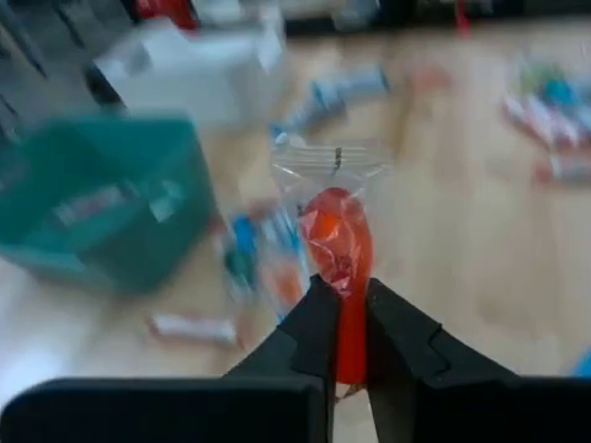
How far does the camera sit from point x=362, y=286?

about 3.8 inches

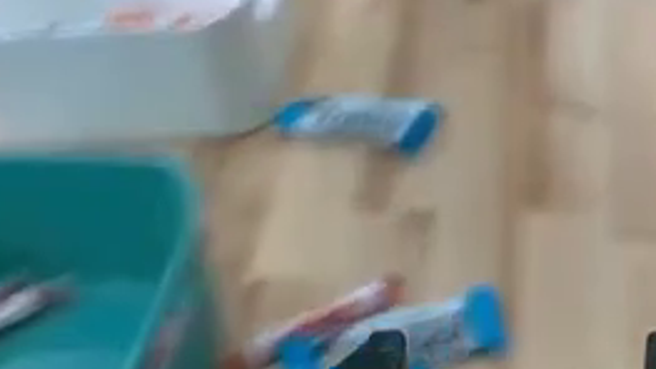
How far does the camera sit from point x=88, y=195?

about 14.8 inches

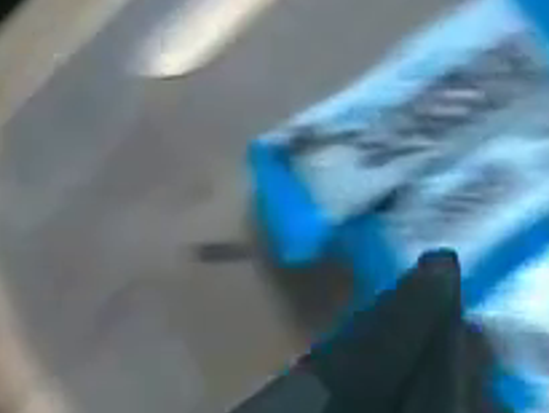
How far does the camera sit from point x=314, y=12?

about 9.8 inches

